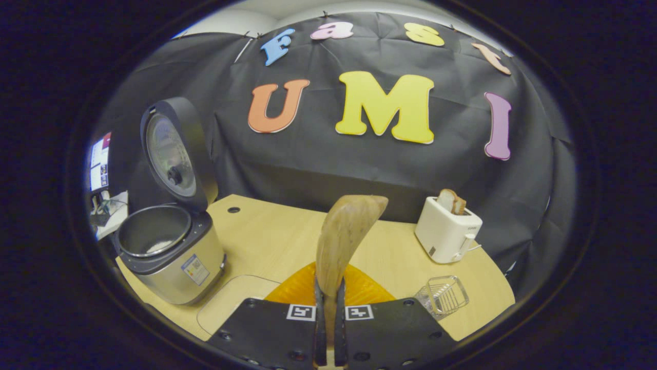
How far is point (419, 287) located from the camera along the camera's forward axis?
311 mm

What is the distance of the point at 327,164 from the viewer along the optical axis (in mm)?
661

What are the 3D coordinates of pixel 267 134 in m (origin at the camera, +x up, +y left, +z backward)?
(0.360, 0.284, -0.726)

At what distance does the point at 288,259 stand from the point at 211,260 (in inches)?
8.08

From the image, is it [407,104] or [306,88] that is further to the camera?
[306,88]

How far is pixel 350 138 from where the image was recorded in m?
0.604

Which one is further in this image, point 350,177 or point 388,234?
point 350,177

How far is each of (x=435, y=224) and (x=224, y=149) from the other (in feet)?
3.696

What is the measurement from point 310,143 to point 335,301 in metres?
0.672

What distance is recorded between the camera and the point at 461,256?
1.149ft

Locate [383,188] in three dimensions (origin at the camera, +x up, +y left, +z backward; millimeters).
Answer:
(52, -216, -616)

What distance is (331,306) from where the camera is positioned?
0.285 feet

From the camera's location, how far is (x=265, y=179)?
0.806 m

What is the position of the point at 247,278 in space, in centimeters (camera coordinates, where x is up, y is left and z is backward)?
(-20.3, 18.3, -32.1)

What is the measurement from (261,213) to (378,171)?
507 mm

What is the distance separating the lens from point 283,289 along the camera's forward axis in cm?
9.5

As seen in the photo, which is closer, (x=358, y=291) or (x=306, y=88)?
(x=358, y=291)

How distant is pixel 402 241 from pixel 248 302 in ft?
1.788

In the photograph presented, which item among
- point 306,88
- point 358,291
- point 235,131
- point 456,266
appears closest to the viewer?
point 358,291

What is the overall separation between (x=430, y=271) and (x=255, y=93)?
45.11 inches

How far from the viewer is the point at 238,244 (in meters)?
0.444

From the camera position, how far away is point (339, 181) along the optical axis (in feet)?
2.190

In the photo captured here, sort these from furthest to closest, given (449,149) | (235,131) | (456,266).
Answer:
(235,131), (449,149), (456,266)
